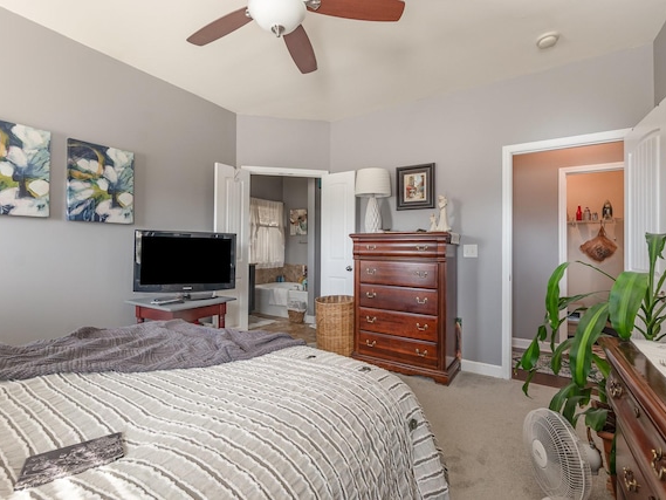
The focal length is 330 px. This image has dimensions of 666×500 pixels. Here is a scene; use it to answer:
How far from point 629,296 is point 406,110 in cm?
292

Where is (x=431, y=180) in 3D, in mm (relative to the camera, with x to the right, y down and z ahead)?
(996, -703, 3405)

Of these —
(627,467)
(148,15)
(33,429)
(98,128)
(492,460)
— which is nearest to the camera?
(33,429)

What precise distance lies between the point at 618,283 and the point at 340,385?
1096 mm

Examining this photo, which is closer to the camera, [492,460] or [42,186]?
[492,460]

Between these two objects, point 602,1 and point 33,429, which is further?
point 602,1

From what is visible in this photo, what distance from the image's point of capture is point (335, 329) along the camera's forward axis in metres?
3.29

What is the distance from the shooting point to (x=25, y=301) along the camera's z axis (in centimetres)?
227

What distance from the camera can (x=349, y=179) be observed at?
380 centimetres

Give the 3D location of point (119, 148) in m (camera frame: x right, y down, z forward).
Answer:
(-1.83, -0.88, 2.82)

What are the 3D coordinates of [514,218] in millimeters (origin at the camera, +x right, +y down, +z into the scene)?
(2211, -387, 4112)

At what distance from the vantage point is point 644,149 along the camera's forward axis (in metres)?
2.21

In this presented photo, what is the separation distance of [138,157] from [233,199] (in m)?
0.97

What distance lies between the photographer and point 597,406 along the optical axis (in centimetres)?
159

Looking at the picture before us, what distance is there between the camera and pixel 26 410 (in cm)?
92

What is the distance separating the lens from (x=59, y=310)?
2448 millimetres

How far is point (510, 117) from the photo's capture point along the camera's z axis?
121 inches

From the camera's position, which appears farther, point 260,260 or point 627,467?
point 260,260

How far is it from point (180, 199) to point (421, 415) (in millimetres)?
3009

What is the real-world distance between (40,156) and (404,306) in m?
3.01

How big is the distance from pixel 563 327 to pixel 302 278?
3.91 m

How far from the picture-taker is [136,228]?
295cm

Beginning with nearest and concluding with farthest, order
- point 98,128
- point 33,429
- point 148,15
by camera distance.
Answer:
point 33,429 < point 148,15 < point 98,128
